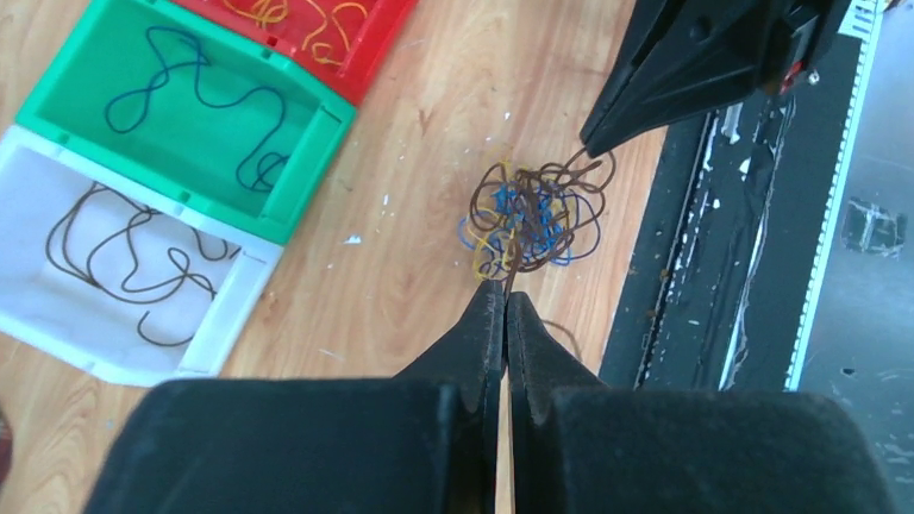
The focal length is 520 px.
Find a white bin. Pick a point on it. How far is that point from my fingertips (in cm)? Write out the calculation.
Where the fingertips would meet: at (505, 297), depth ~ 14.9 cm
White bin: at (66, 317), depth ~ 35.2 cm
Ahead = object depth - fingertip depth = 35.2 - 14.9 = 20.3 cm
Right of the fingertips ~ -30.5 cm
Down from the fingertips ~ 3.9 cm
Total distance = sqrt(ahead**2 + right**2 + down**2) = sqrt(20.3**2 + (-30.5)**2 + 3.9**2) = 36.8 cm
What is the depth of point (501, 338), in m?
0.106
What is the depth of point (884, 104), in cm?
46.6
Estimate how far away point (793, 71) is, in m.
0.213
